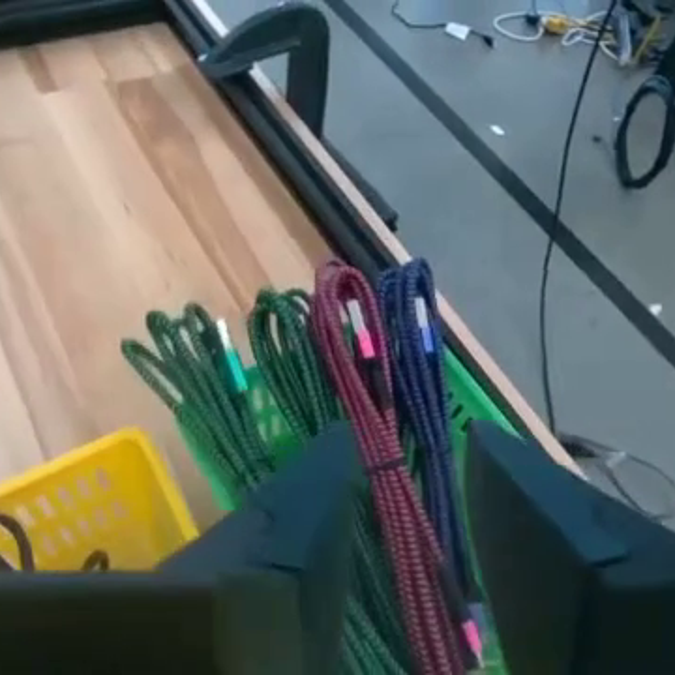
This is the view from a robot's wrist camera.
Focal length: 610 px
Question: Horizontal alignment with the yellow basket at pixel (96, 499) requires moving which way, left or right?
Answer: Left!

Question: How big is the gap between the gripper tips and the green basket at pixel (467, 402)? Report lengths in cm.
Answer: Estimated at 15.3 cm.

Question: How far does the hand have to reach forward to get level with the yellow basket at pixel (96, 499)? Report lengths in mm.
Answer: Approx. 102 mm.

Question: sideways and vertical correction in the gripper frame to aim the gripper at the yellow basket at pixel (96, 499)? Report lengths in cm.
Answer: The gripper should go 11.2 cm left and 8.4 cm down.

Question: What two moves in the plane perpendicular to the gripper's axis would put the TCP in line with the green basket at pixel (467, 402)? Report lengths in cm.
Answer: In gripper coordinates, pointing the fingers straight at the green basket at pixel (467, 402) calls for a shift of 3.6 cm right and 5.9 cm down.

